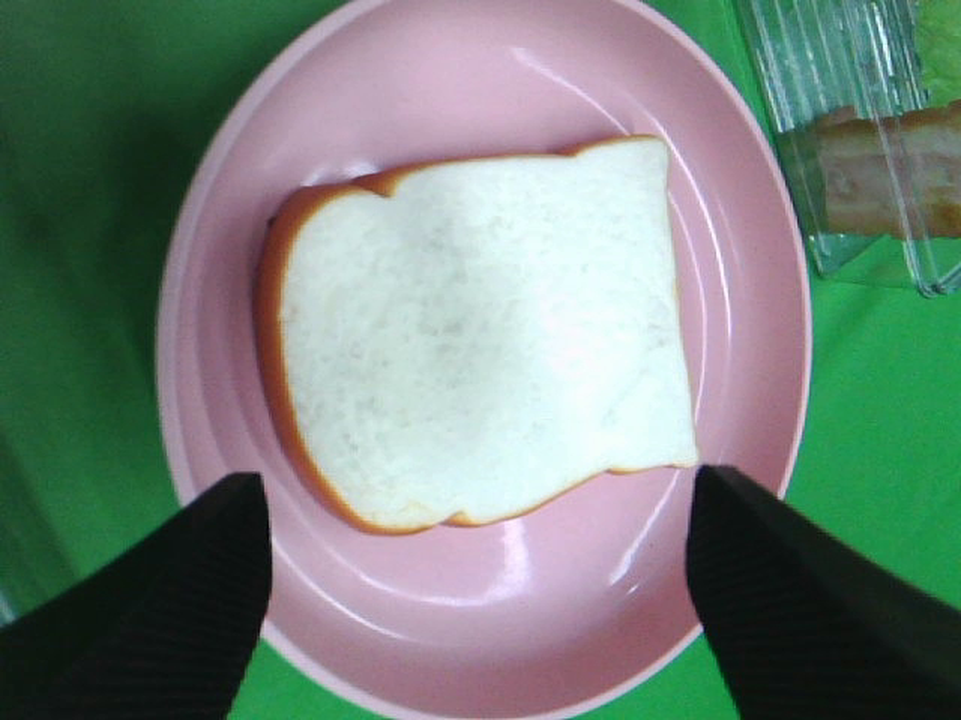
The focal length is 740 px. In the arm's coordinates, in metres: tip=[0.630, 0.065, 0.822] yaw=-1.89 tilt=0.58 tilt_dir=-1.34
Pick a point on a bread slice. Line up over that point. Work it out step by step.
Bread slice: pixel (481, 332)
Going straight down, the gripper lands at: (331, 435)
Gap right in the picture: about 0.043 m
Gap up in the picture: about 0.024 m
Picture right, in the arm's axes = (cos(yaw), sin(yaw)) = (cos(-1.89), sin(-1.89)) = (-0.314, -0.949)
Picture up, in the arm's axes = (-sin(yaw), cos(yaw)) = (0.949, -0.314)
Move = gap right * picture right + gap up * picture up = 0.043 * (-0.314, -0.949) + 0.024 * (0.949, -0.314) = (0.009, -0.048) m
Target = tip + move = (0.630, 0.065) + (0.009, -0.048) = (0.639, 0.017) m
Distance to move = sqrt(0.009^2 + (-0.048)^2) = 0.049 m
Lined up to begin with (within 0.02 m)? 0.049 >= 0.02, so no
